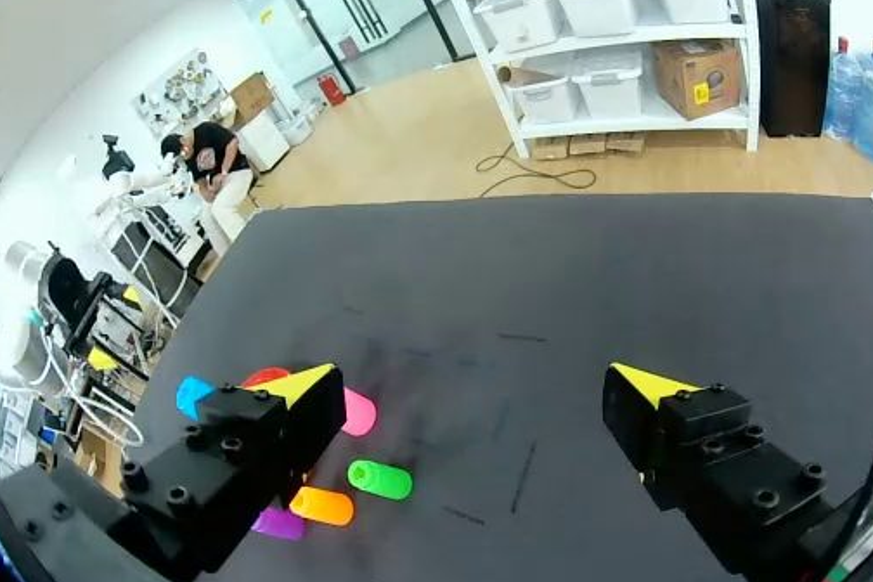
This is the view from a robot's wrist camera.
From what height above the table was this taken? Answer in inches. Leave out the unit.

11.2

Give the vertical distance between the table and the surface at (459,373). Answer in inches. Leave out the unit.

0.0

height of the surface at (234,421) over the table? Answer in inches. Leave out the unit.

9.5

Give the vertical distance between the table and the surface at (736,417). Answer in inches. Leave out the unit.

7.8

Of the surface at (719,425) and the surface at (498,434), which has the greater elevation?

surface at (719,425)

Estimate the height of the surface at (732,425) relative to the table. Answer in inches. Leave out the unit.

7.7

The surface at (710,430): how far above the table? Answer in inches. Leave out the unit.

7.8

